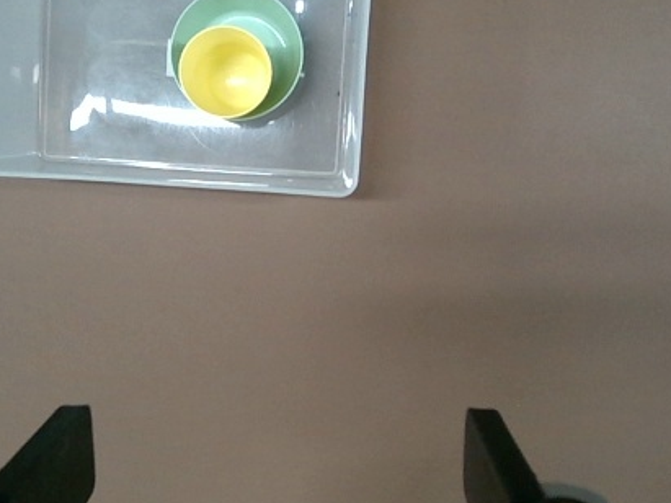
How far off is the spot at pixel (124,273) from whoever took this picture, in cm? 62.4 centimeters
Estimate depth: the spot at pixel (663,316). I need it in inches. 25.2 inches
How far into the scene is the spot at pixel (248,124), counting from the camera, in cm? 60.5 centimeters
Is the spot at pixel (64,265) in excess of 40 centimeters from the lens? Yes
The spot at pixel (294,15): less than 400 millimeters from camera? No
